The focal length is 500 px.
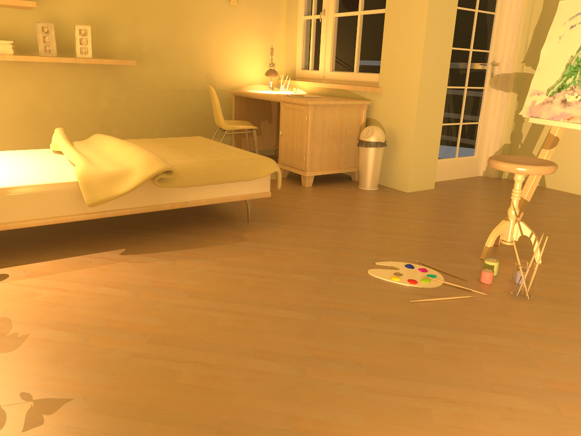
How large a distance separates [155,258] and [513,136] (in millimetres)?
3810

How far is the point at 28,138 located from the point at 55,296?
8.89 ft

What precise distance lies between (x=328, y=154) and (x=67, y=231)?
2261 mm

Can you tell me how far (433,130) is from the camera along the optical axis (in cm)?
424

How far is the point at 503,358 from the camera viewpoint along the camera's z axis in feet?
6.00

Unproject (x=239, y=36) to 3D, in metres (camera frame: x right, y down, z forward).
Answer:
(-0.52, -1.87, 5.18)

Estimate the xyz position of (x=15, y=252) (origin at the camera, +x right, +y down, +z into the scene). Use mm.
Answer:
(-1430, 178, 2613)

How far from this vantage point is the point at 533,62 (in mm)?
4648

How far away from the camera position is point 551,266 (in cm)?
274

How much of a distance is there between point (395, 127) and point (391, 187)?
1.71 feet

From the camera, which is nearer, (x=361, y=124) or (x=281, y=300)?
(x=281, y=300)

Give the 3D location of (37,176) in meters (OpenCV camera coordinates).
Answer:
(-1.30, -0.21, 2.59)

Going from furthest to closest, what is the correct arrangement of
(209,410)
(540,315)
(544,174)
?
(544,174) → (540,315) → (209,410)

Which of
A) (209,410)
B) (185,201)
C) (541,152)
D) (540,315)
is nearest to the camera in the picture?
(209,410)

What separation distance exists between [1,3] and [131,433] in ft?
11.9

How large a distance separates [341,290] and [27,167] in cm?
186

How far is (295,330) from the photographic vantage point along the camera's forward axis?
196 cm

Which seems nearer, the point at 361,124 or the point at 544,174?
the point at 544,174

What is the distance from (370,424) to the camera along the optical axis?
1.46 m

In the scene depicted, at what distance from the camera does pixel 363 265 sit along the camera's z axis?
8.67ft

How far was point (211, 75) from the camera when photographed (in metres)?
5.12

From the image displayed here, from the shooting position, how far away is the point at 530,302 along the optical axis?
2294 mm

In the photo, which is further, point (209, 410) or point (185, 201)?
point (185, 201)
